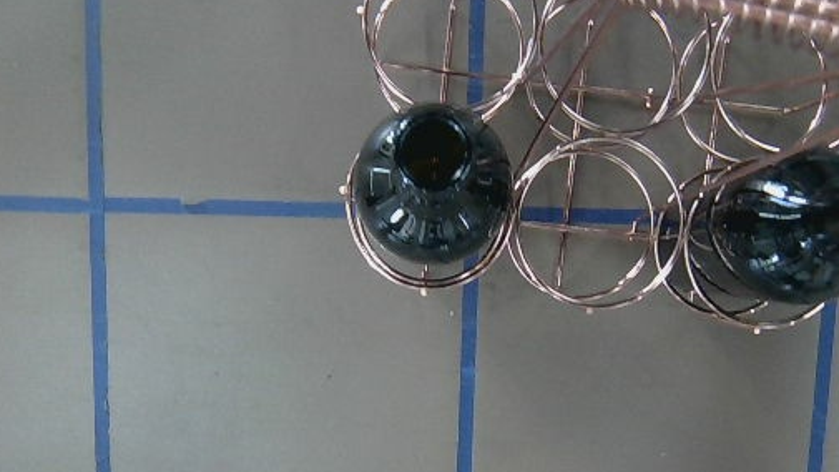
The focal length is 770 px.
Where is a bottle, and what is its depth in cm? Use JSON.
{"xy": [431, 195], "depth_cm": 25.1}
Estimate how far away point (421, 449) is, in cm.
51.8
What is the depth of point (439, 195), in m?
0.25
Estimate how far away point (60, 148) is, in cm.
49.3
